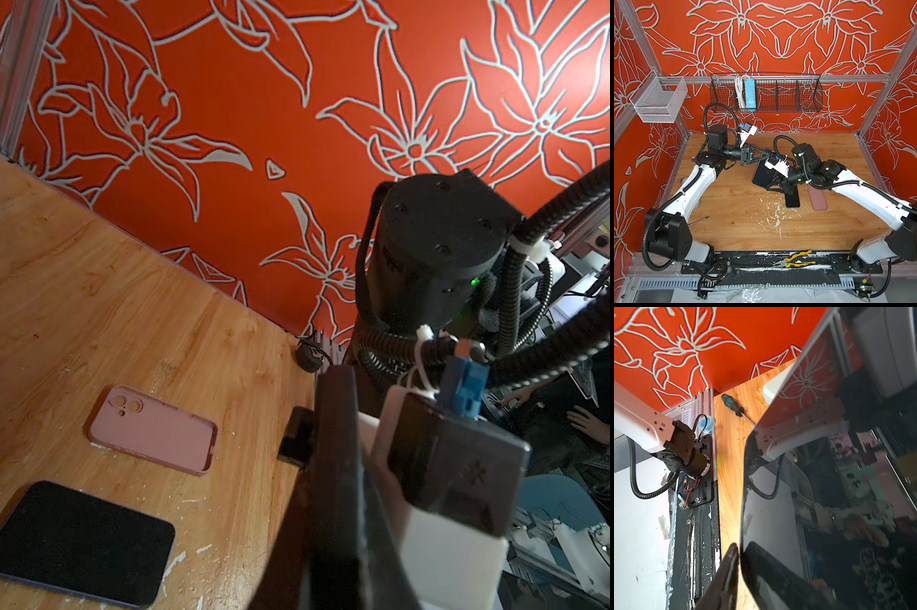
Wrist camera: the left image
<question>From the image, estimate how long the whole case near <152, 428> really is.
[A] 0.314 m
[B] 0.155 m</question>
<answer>[B] 0.155 m</answer>
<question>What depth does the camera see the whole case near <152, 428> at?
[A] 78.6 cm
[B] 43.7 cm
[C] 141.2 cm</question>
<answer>[B] 43.7 cm</answer>
